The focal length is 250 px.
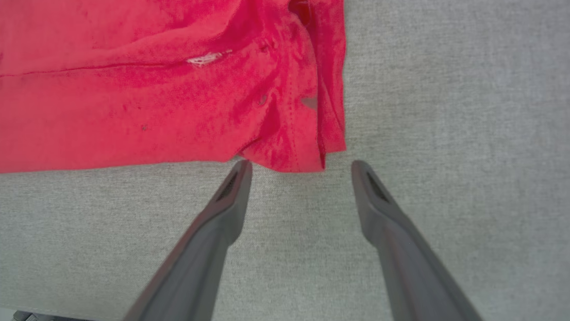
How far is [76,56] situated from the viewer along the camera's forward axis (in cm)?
15.8

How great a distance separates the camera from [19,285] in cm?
19.6

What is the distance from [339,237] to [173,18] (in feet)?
0.538

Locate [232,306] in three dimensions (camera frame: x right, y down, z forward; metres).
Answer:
(-0.034, 0.095, 0.167)

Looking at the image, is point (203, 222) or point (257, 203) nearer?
point (203, 222)

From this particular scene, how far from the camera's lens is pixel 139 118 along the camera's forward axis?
0.152 m

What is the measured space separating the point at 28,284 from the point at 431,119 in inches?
12.20

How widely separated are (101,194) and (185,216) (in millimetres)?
61

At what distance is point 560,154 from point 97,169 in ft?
0.912

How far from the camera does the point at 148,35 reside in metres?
0.152

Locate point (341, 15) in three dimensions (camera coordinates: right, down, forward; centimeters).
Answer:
(3.1, -7.9, 13.2)

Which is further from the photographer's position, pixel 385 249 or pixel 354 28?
pixel 354 28

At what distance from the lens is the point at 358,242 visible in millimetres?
147

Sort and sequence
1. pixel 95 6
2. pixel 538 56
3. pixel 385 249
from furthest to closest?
1. pixel 95 6
2. pixel 538 56
3. pixel 385 249

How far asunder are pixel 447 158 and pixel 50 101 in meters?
0.251

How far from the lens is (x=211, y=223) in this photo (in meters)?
0.076

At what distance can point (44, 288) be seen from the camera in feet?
0.631

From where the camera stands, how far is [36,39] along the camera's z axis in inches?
6.59

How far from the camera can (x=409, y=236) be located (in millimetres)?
70

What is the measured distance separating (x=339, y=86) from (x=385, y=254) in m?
0.094

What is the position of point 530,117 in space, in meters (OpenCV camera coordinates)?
(0.134, -0.023, 0.127)

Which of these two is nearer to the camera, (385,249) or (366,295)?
(385,249)

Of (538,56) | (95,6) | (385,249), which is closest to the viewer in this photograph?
(385,249)
